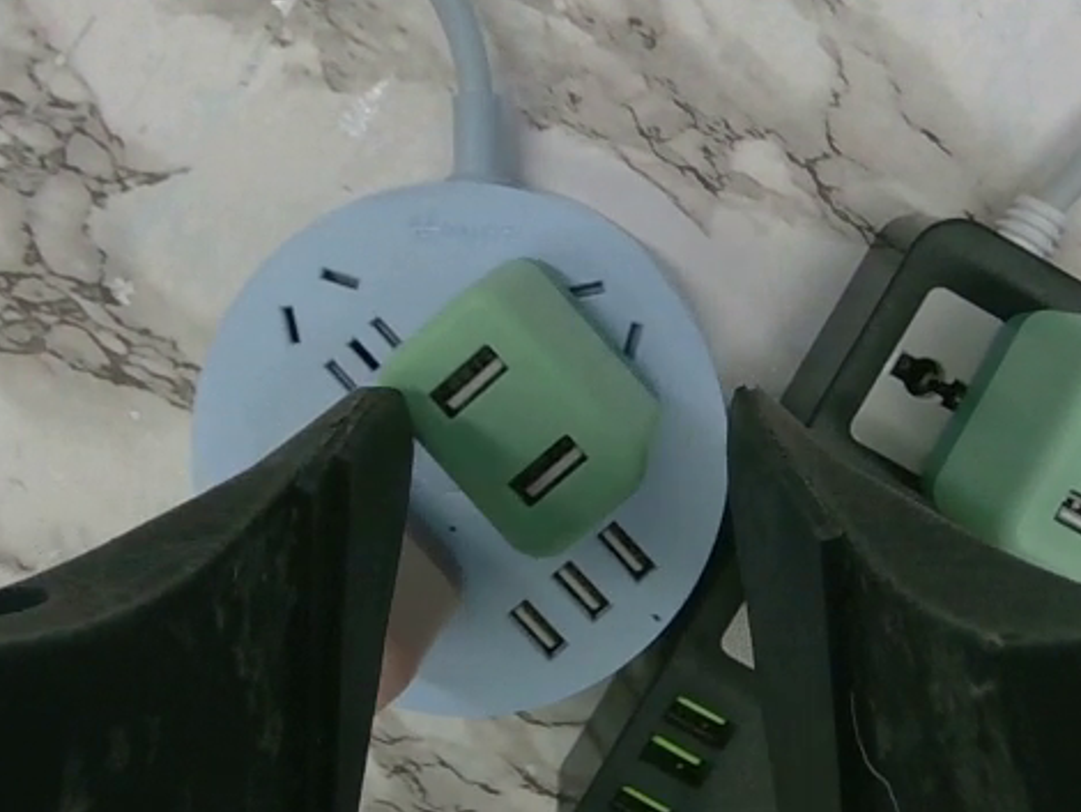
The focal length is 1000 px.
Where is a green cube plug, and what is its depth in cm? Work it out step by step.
Location: (530, 403)
Edges: (446, 307), (613, 509)
Size in pixels = sqrt((613 - 446)^2 + (509 - 307)^2) = 262 px
Real size: about 3.9 cm
Depth = focal length * real size / size in pixels = 1000 * 3.9 / 262 = 14.9 cm
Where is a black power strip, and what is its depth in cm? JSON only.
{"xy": [905, 281], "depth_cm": 19.1}
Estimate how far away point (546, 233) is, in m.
0.182
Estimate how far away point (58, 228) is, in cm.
22.8
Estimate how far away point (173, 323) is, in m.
0.228
